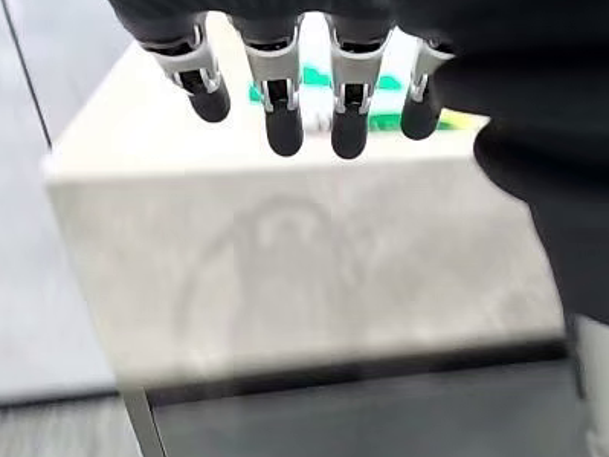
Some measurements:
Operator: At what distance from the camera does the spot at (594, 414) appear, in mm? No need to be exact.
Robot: I'd estimate 84 millimetres.
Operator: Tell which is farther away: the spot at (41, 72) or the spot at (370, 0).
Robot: The spot at (41, 72), I'd say.
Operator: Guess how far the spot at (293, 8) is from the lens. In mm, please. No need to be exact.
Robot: 79 millimetres, roughly.
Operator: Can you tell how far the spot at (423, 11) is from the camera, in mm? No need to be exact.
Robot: That's 58 millimetres.
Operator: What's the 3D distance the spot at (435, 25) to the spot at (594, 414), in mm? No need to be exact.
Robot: Approximately 73 millimetres.
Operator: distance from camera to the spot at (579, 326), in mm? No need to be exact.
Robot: Close to 78 millimetres.
